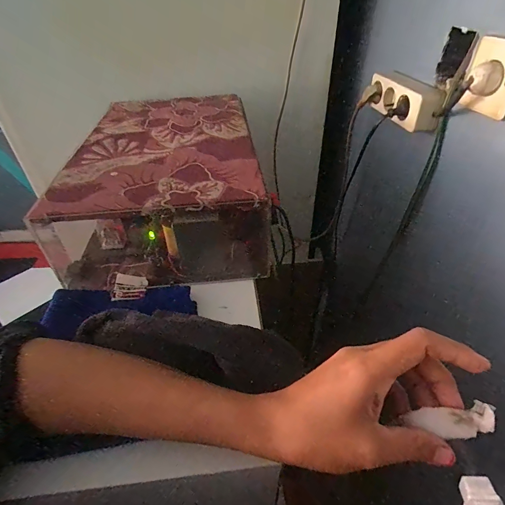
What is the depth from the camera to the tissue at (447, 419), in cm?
20.6
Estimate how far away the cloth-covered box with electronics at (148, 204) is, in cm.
49.6
